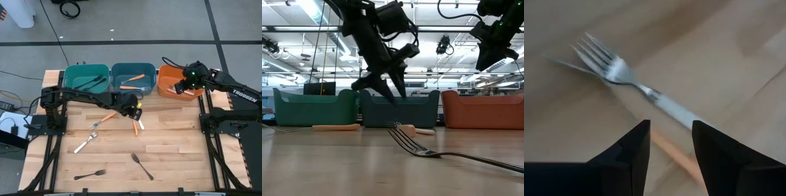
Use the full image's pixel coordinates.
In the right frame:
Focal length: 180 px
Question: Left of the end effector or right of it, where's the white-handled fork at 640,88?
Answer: Left.

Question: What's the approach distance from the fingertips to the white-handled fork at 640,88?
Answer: Approximately 6.6 cm.

